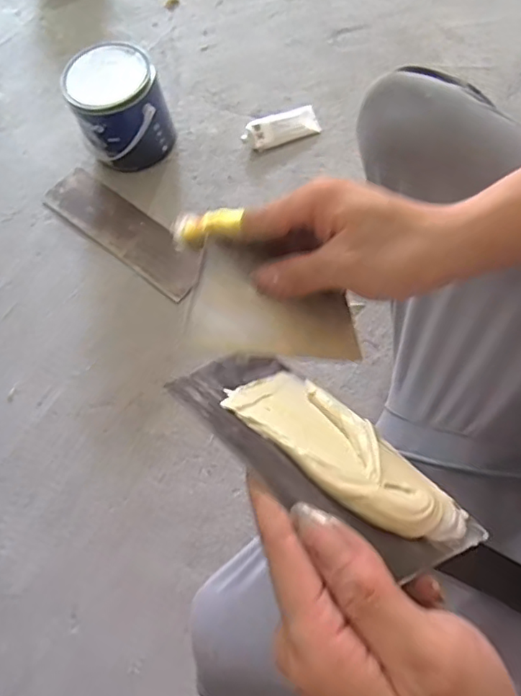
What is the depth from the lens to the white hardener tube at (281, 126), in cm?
102.6
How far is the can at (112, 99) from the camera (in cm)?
97.9
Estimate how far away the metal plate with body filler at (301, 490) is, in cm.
26.3
